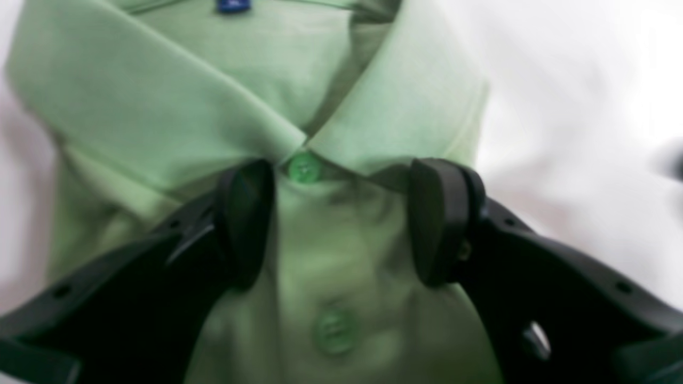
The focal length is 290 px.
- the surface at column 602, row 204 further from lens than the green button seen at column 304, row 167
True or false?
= true
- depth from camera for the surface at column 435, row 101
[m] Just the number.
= 0.116
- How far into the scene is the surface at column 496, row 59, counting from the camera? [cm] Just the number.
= 15.0
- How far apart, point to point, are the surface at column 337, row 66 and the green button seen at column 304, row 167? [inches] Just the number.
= 1.7
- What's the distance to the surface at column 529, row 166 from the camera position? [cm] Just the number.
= 14.1
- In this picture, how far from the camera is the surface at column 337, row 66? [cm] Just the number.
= 11.3
